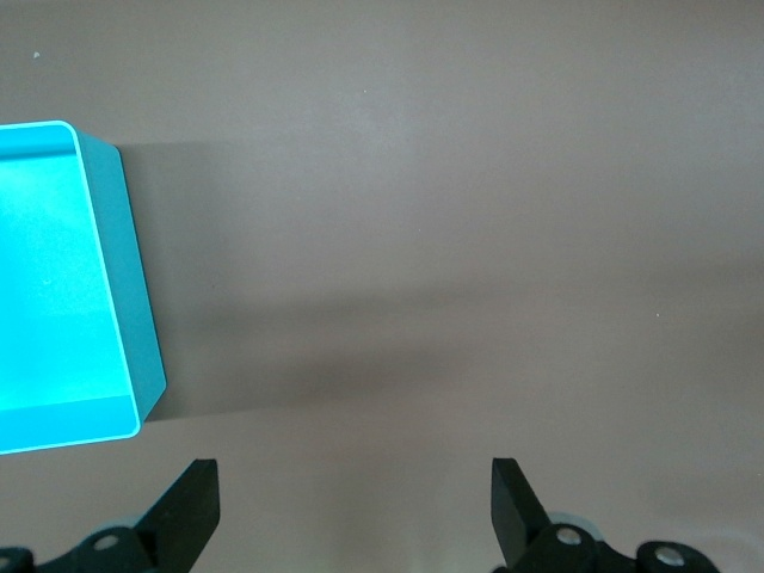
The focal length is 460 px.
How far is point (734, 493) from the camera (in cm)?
68.8
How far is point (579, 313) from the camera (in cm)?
60.7
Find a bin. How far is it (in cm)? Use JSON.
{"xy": [114, 287], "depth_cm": 46.6}
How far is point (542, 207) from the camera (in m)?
0.574
